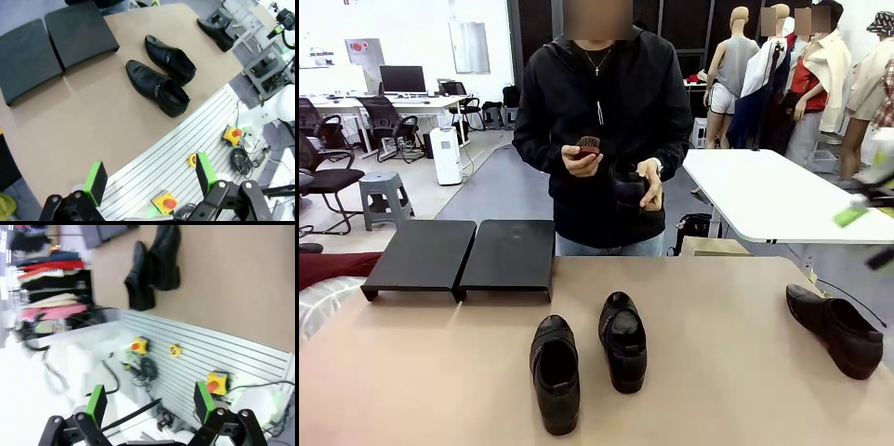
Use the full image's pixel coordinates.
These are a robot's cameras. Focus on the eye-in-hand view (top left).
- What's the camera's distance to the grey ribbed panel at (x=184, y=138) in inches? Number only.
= 29.6
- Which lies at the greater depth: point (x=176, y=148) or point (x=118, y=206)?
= point (x=176, y=148)
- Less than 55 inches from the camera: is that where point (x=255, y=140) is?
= yep
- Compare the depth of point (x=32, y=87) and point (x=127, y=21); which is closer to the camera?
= point (x=32, y=87)
